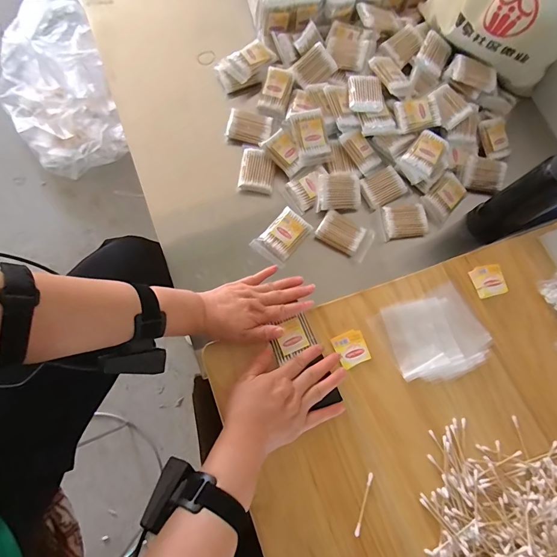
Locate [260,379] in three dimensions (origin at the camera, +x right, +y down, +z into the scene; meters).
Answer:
(-0.022, 0.127, 0.449)

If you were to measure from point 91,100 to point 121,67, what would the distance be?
1.621ft

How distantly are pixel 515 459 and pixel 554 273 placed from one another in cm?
28.5

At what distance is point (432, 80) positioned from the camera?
657mm

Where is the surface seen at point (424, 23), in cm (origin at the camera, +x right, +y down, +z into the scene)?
(28.3, -49.5, 69.3)

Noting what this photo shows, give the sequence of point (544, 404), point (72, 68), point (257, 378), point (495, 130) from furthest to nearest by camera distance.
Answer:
1. point (72, 68)
2. point (495, 130)
3. point (544, 404)
4. point (257, 378)

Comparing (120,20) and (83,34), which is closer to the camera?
(120,20)

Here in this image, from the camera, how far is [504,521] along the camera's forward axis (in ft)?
1.48

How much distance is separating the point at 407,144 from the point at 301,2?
33.2cm

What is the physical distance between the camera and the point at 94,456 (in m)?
0.88

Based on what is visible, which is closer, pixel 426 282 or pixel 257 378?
pixel 257 378

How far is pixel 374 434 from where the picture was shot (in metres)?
0.48

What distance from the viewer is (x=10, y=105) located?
1043mm

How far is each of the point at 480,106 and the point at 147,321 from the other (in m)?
0.70

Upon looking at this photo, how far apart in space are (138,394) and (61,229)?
54.7 cm

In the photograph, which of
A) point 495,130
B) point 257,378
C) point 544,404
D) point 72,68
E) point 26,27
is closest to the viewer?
point 257,378

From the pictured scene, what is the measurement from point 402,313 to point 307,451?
233 millimetres

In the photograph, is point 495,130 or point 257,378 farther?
point 495,130

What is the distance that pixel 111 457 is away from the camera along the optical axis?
89.0cm

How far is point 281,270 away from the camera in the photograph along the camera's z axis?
0.59 metres

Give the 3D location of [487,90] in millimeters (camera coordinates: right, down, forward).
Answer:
(376, -338, 644)

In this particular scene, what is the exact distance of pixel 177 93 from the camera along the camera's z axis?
0.67m

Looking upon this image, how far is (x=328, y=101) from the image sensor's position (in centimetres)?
63.0
